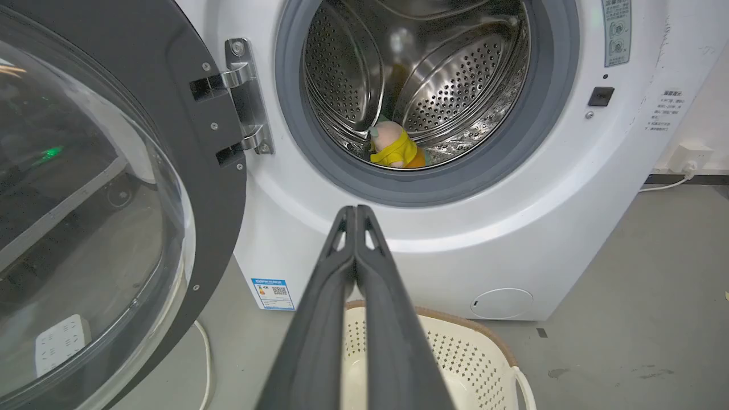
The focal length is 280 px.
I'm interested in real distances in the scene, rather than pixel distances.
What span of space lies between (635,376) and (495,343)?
1.148ft

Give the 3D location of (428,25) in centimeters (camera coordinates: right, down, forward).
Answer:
(14.7, -37.3, 59.3)

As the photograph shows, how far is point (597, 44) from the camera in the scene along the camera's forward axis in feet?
0.905

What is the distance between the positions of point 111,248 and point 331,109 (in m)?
0.572

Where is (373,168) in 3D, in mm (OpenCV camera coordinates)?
(22, -51, 479)

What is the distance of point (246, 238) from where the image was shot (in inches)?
18.57

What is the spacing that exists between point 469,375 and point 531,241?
26.7 cm

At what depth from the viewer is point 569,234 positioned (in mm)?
409

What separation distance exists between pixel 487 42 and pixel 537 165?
0.392 m

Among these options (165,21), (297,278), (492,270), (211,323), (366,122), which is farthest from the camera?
(366,122)

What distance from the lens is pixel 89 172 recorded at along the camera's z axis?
8.36 inches

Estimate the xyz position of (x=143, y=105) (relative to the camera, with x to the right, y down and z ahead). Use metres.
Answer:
(-0.185, -0.079, 0.231)

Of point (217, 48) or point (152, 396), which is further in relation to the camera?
point (152, 396)

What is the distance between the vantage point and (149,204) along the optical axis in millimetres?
259

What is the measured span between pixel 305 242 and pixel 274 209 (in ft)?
0.266

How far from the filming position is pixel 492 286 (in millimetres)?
499

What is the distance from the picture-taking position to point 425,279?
0.500m

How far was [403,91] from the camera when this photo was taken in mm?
690

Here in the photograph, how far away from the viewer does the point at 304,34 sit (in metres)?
0.293

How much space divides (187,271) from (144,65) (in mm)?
180

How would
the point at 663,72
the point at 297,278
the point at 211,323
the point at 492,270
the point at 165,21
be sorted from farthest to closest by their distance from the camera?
the point at 211,323 > the point at 297,278 > the point at 492,270 > the point at 663,72 > the point at 165,21

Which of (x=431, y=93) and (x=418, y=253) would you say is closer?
(x=418, y=253)

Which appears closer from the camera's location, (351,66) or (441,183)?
(441,183)
